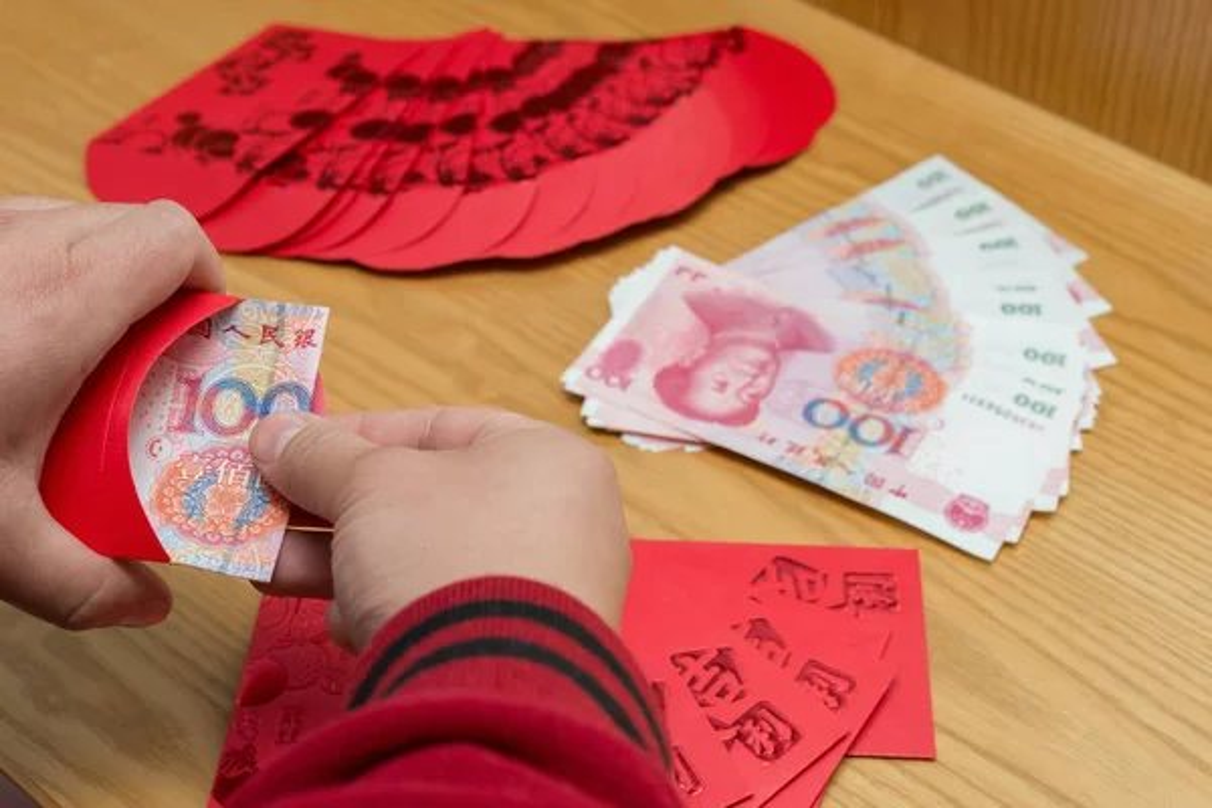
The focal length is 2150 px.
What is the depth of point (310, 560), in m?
0.575
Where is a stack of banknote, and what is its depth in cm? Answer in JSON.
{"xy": [871, 356], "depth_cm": 68.4}
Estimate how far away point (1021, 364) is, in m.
0.677
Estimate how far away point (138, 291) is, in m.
0.558
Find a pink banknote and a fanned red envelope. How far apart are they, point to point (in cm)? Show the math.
Pink banknote: at (835, 400), depth: about 67.3 cm
Fanned red envelope: at (455, 142), depth: about 75.2 cm
Difference across the image: about 15.4 cm
Depth difference = 75.2 - 67.3 = 7.9 cm
Straight-line distance = sqrt(difference across the image^2 + depth difference^2) = sqrt(15.4^2 + 7.9^2) = 17.3 cm
